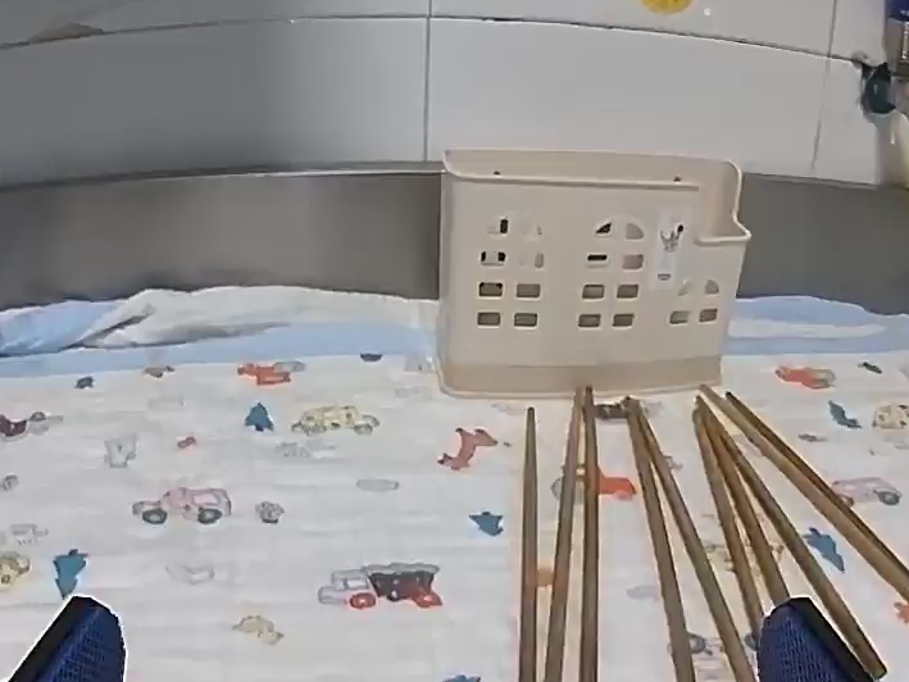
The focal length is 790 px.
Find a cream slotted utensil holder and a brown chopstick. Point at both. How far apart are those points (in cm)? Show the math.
Cream slotted utensil holder: at (577, 268), depth ≈ 45.8 cm
Brown chopstick: at (641, 430), depth ≈ 45.9 cm
Offset in the image plane ≈ 10.3 cm
Depth offset = 45.9 - 45.8 = 0.1 cm
Straight-line distance = sqrt(offset in the image plane^2 + depth offset^2) = sqrt(10.3^2 + 0.1^2) = 10.3 cm
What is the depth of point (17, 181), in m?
0.53
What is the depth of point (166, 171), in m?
0.54
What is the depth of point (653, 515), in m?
0.39
